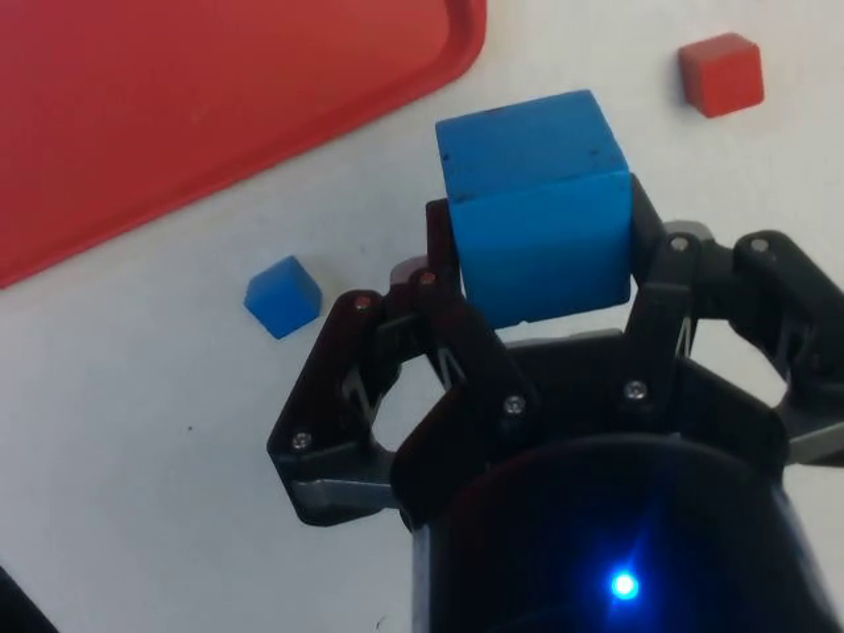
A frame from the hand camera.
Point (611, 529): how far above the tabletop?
13.0in.

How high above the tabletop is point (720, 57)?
1.2in.

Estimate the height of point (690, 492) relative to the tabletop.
12.8in.

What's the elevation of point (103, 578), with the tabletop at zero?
0.0in.

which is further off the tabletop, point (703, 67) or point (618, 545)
Point (618, 545).

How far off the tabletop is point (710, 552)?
13.2in.

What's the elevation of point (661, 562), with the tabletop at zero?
13.2in.

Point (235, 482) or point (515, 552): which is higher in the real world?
Point (515, 552).

